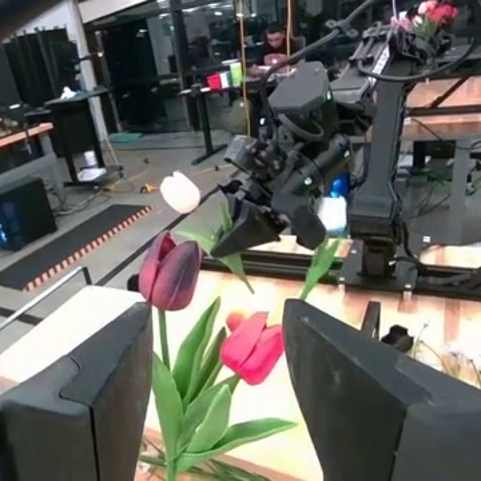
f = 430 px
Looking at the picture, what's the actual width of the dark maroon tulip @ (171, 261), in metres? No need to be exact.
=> 0.03 metres
